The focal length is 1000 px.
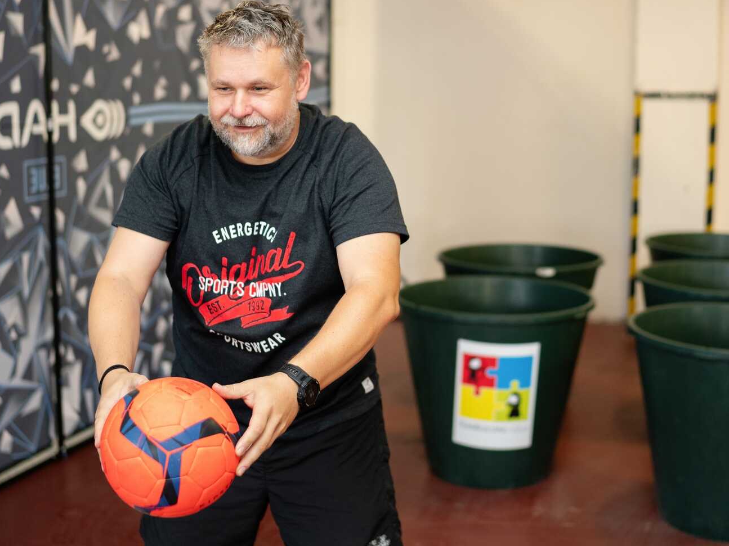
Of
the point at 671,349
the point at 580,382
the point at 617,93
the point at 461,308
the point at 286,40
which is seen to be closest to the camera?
the point at 286,40

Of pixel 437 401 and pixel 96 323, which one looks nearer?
pixel 96 323

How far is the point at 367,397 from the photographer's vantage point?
2269mm

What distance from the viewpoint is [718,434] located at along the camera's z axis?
3.45 meters

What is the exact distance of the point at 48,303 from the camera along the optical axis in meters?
4.01

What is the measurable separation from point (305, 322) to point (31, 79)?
7.19ft

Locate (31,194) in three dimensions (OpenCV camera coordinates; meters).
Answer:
(-1.28, -0.30, 3.83)

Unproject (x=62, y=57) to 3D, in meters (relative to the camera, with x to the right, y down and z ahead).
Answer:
(-1.19, -0.85, 3.93)

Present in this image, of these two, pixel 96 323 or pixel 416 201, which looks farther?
pixel 416 201

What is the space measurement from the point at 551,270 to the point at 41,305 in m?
2.28

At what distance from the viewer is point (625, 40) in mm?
6350

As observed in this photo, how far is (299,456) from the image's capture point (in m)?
2.17

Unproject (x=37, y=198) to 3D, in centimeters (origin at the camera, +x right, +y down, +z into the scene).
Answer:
(-127, -29, 387)

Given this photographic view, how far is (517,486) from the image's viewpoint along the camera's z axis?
403 centimetres

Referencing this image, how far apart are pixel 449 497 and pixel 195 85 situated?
2.39 meters

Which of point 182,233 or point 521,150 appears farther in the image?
point 521,150

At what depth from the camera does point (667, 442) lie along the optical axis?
11.8ft

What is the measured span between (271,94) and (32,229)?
220cm

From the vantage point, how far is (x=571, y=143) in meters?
6.54

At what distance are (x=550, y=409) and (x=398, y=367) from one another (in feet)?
5.66

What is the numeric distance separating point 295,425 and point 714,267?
127 inches

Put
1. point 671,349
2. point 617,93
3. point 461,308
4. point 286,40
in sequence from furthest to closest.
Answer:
point 617,93, point 461,308, point 671,349, point 286,40

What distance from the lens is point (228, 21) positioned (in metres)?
1.96
